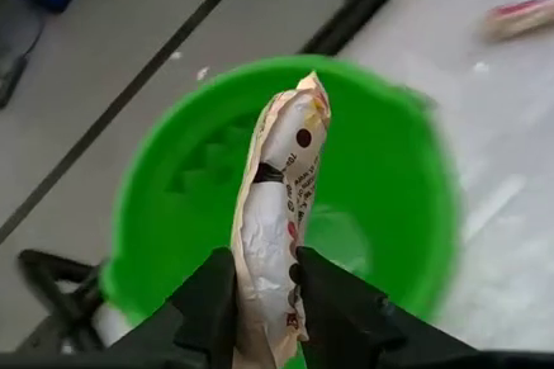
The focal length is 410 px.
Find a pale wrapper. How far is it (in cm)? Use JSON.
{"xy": [264, 303], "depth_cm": 9.6}
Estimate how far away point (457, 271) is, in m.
0.27
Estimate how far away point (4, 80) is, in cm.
232.7
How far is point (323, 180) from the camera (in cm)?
29.8
